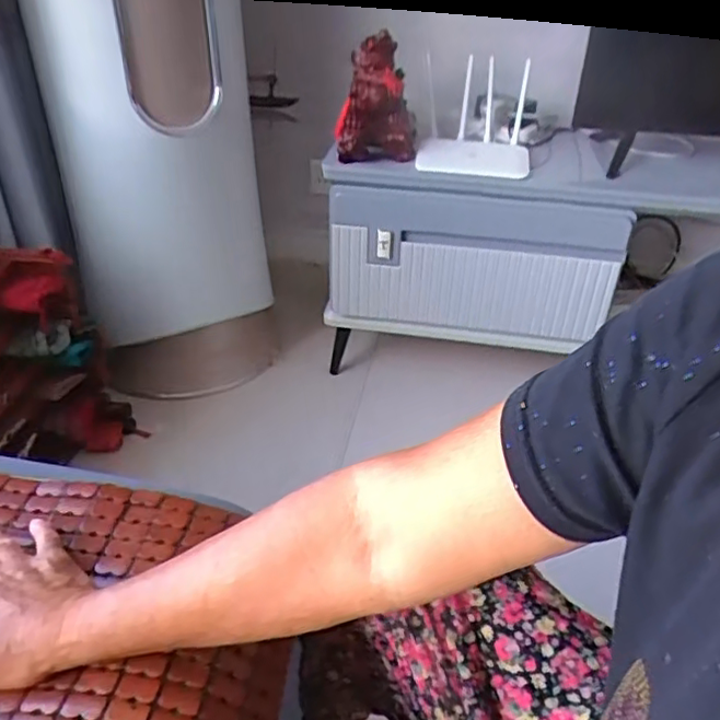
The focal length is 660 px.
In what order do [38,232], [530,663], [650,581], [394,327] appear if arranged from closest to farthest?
1. [650,581]
2. [530,663]
3. [394,327]
4. [38,232]

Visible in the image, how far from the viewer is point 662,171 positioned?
1.219 meters

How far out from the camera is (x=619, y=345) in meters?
0.307

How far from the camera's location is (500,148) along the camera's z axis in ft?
4.039

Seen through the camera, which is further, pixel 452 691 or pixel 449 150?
pixel 449 150

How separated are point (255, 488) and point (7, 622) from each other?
41.75 inches

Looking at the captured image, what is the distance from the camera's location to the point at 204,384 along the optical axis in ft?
4.628

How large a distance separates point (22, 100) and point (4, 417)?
2.985 ft

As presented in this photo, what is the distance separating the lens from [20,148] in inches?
59.28

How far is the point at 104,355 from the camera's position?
4.122 ft

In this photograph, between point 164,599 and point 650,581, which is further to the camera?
point 164,599

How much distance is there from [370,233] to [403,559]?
3.008 ft

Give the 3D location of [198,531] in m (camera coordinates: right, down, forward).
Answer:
(-0.133, 0.141, 0.546)

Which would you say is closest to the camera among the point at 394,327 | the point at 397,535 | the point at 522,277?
the point at 397,535

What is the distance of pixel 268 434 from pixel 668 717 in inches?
49.16

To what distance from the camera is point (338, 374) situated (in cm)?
148.0

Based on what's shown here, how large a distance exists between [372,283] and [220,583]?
94.7 centimetres

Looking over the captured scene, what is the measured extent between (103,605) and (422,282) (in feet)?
3.109

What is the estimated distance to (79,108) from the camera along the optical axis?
1389mm

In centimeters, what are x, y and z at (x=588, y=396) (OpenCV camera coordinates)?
(10.7, 1.7, 31.2)

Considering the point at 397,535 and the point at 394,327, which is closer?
the point at 397,535

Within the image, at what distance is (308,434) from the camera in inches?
59.59

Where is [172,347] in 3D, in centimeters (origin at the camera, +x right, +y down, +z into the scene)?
(-37.9, -2.5, 133.6)
